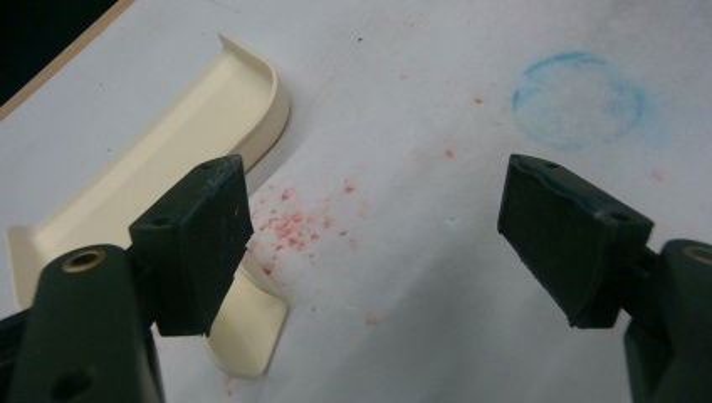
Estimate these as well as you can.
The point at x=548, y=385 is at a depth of 10.7 centimetres.
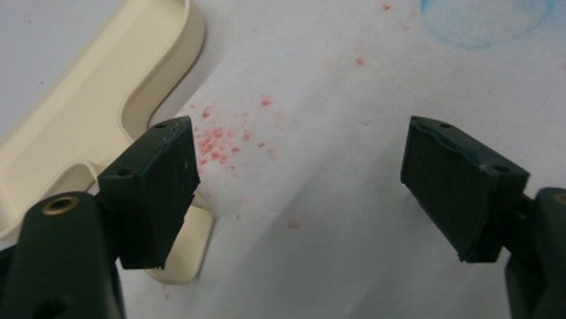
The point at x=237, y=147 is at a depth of 14.2 centimetres.
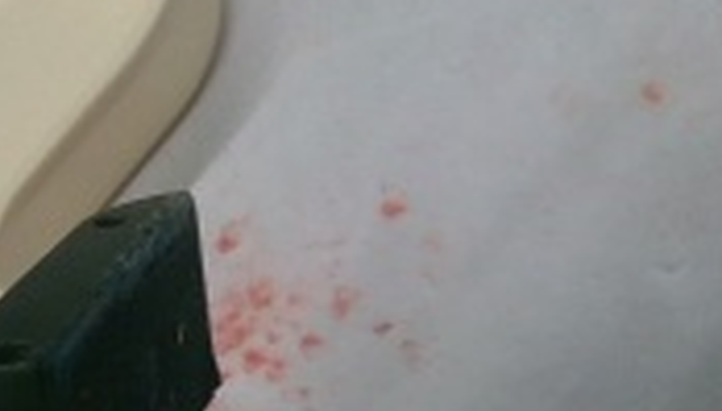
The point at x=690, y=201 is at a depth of 12.9 centimetres.
